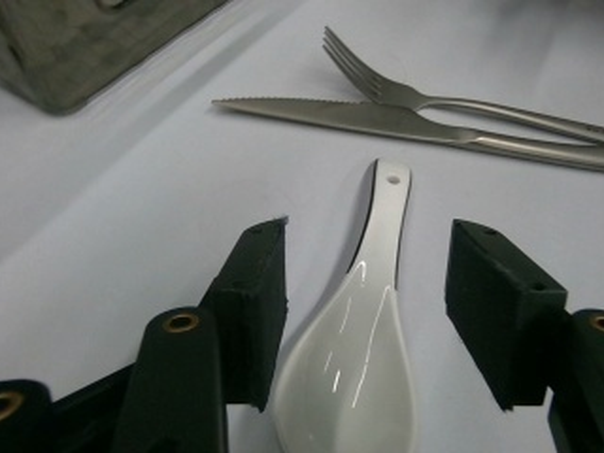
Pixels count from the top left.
**Identify whichever of the white ceramic spoon at column 353, row 361 and pixel column 12, row 121 lies farther from the camera.
1: the white ceramic spoon at column 353, row 361
2: pixel column 12, row 121**
2

**Estimate the camera's range to the steel knife at column 357, row 117.
1: 29.6 cm
2: 20.0 cm**
2

**If I drew a straight line from the white ceramic spoon at column 353, row 361 to the steel knife at column 357, row 117, how long would it be?
1: 5.7 cm
2: 2.7 cm
3: 12.0 cm
4: 1.3 cm**
3

**Estimate how far from the lens pixel column 561, row 421 is.
1: 1.7 cm
2: 3.3 cm
3: 6.2 cm**
3

